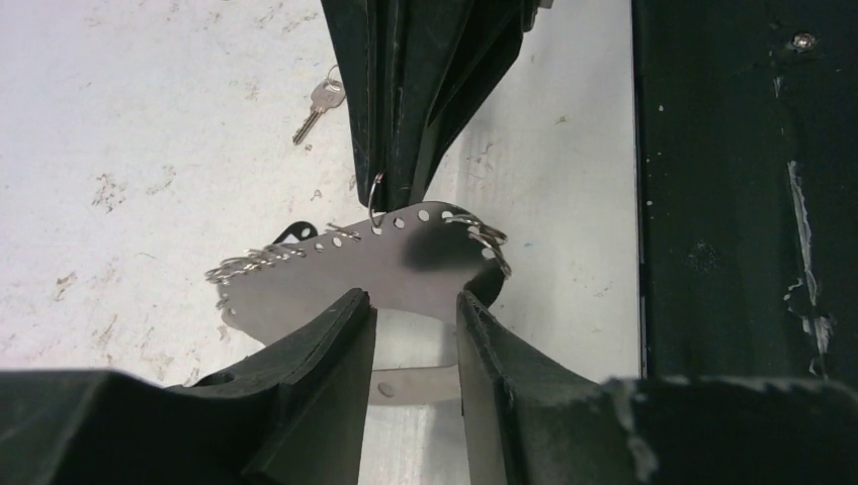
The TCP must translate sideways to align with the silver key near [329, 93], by 6.3 cm to the left.
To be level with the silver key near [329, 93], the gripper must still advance 18.5 cm.
